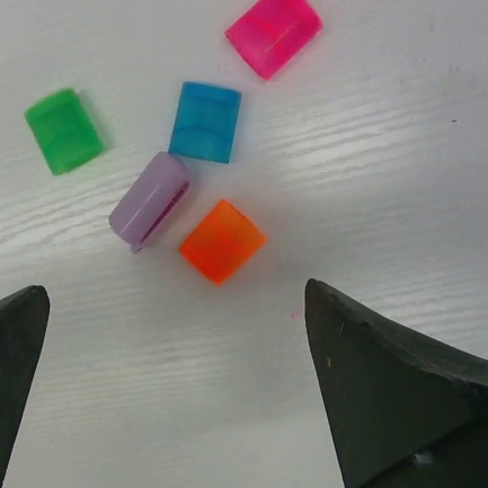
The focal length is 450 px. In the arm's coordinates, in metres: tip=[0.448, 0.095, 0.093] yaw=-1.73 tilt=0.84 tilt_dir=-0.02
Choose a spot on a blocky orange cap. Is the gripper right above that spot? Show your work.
Blocky orange cap: at (227, 238)
Spot straight below the gripper: (198, 272)
Error right in the picture ≈ 0.014 m
Error up in the picture ≈ 0.016 m
Picture right, in the arm's axes = (cos(yaw), sin(yaw)) = (cos(-1.73), sin(-1.73)) = (-0.159, -0.987)
Picture up, in the arm's axes = (-sin(yaw), cos(yaw)) = (0.987, -0.159)
Move = error right × picture right + error up × picture up = 0.014 × (-0.159, -0.987) + 0.016 × (0.987, -0.159) = (0.014, -0.016) m
Goal = tip + move = (0.448, 0.095) + (0.014, -0.016) = (0.462, 0.079) m
Length of the move = √(0.014² + (-0.016)²) = 0.021 m
Lined up (within 0.02 m)? 0.021 ≥ 0.02, so no
